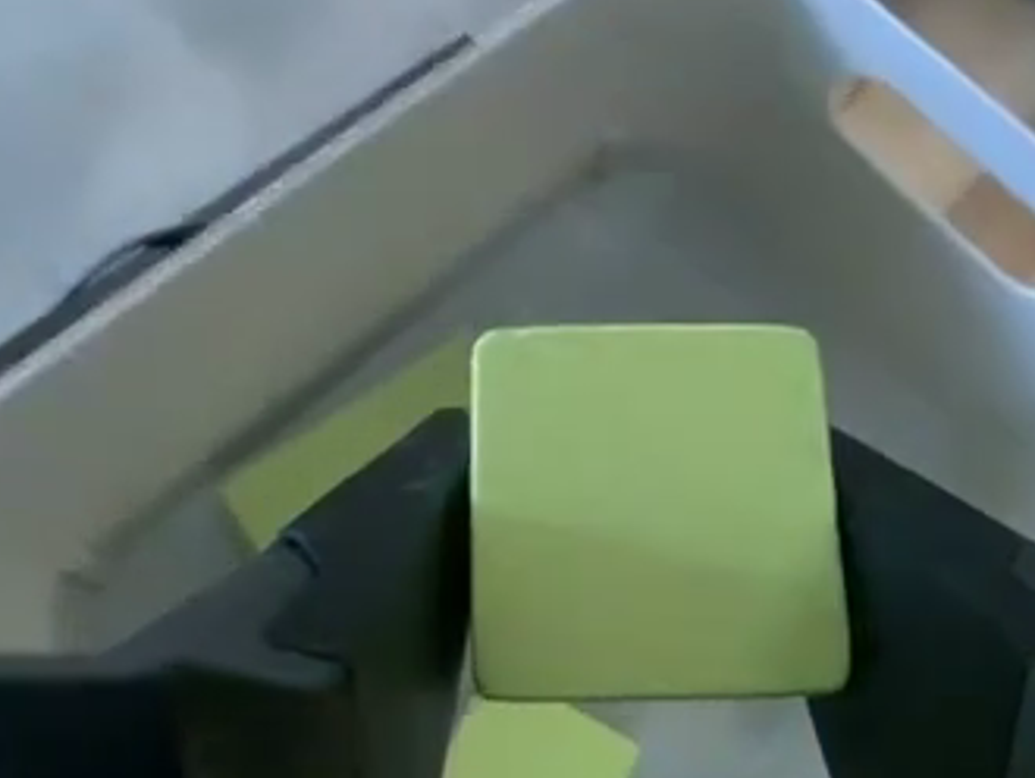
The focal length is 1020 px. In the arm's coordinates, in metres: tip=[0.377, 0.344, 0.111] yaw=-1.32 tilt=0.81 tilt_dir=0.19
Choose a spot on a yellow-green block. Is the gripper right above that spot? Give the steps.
Yellow-green block: pixel (653, 522)
Going straight down, the gripper lands at: (634, 463)
Gap right in the image ≈ -0.002 m
Gap up in the image ≈ -0.012 m
Image right, in the arm's axes = (cos(yaw), sin(yaw)) = (cos(-1.32), sin(-1.32)) = (0.248, -0.969)
Image up, in the arm's axes = (-sin(yaw), cos(yaw)) = (0.969, 0.248)
Move = gap right × image right + gap up × image up = -0.002 × (0.248, -0.969) + (-0.012) × (0.969, 0.248) = (-0.012, -0.001) m
Target = tip + move = (0.377, 0.344) + (-0.012, -0.001) = (0.365, 0.343) m
Distance to move = √((-0.012)² + (-0.001)²) = 0.012 m
Lined up (within 0.02 m)? 0.012 < 0.02, so yes
